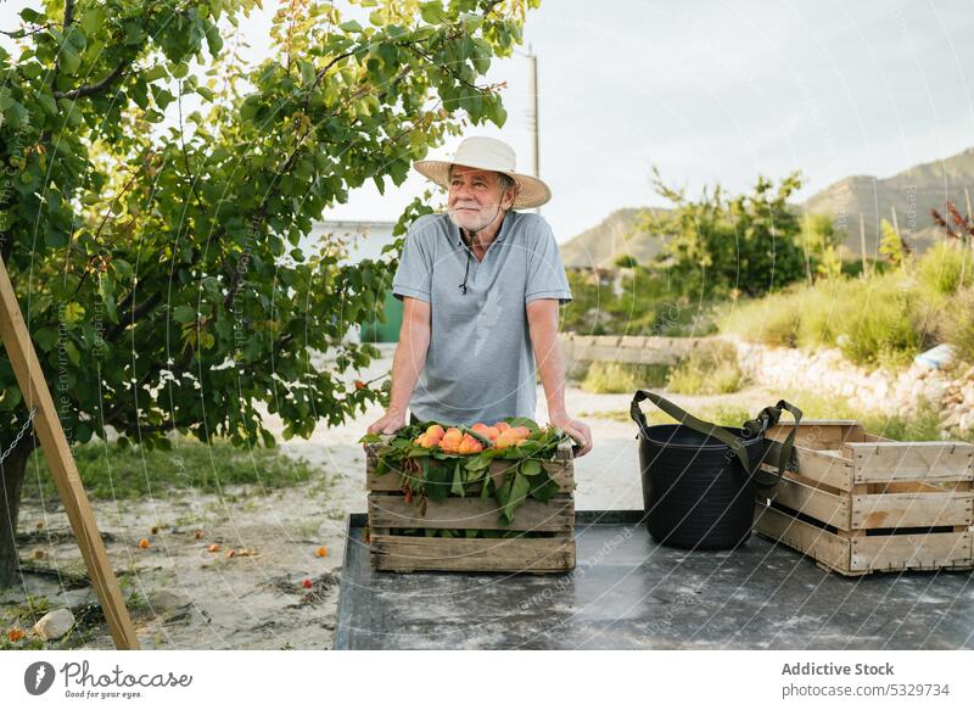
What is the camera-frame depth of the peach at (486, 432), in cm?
237.5
